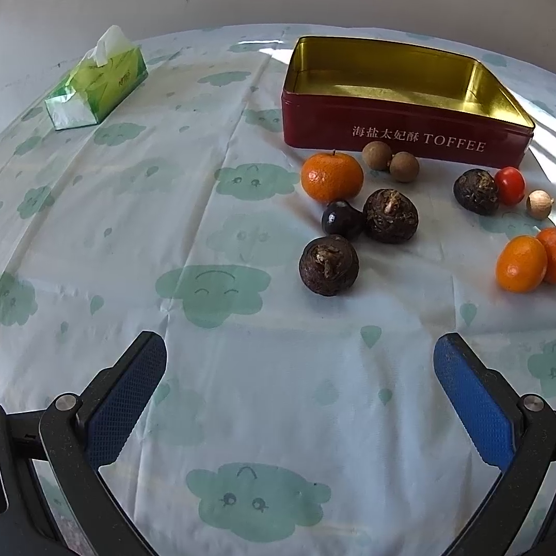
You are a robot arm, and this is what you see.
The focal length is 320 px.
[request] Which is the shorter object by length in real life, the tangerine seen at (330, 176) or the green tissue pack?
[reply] the tangerine
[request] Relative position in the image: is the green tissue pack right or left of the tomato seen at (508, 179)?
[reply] left
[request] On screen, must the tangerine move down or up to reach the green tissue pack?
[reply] up
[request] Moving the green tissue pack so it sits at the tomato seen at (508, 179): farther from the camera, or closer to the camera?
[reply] closer
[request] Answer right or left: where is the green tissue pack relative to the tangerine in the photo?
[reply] left
